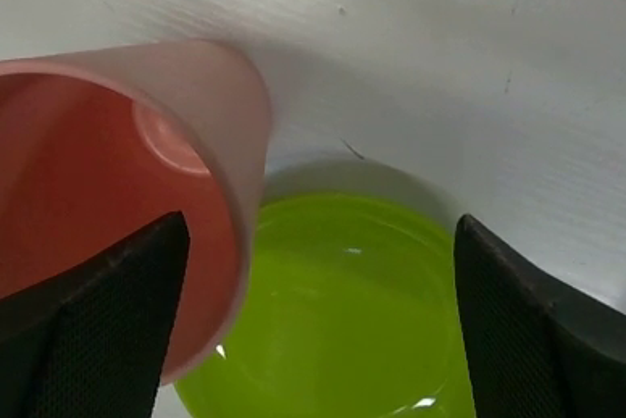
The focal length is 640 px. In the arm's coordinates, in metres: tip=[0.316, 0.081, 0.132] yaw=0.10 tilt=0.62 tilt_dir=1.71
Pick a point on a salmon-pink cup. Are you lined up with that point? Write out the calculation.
Salmon-pink cup: pixel (31, 162)
Going straight down, the gripper lands at: (338, 118)
Error right in the image ≈ -0.090 m
Error up in the image ≈ 0.002 m
Image right, in the arm's axes = (cos(yaw), sin(yaw)) = (cos(0.10), sin(0.10)) = (0.995, 0.100)
Image up, in the arm's axes = (-sin(yaw), cos(yaw)) = (-0.100, 0.995)
Move = error right × image right + error up × image up = -0.090 × (0.995, 0.100) + 0.002 × (-0.100, 0.995) = (-0.090, -0.007) m
New position = tip + move = (0.316, 0.081) + (-0.090, -0.007) = (0.226, 0.074) m
Distance to move = √((-0.090)² + (-0.007)²) = 0.090 m
Lined up (within 0.02 m)? 0.090 ≥ 0.02, so no
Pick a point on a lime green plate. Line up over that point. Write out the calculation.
Lime green plate: pixel (336, 384)
Going straight down, the gripper lands at: (338, 118)
Error right in the image ≈ -0.001 m
Error up in the image ≈ -0.129 m
Image right, in the arm's axes = (cos(yaw), sin(yaw)) = (cos(0.10), sin(0.10)) = (0.995, 0.100)
Image up, in the arm's axes = (-sin(yaw), cos(yaw)) = (-0.100, 0.995)
Move = error right × image right + error up × image up = -0.001 × (0.995, 0.100) + (-0.129) × (-0.100, 0.995) = (0.012, -0.128) m
New position = tip + move = (0.316, 0.081) + (0.012, -0.128) = (0.328, -0.047) m
Distance to move = √(0.012² + (-0.128)²) = 0.129 m
Already lined up (within 0.02 m)? 0.129 ≥ 0.02, so no
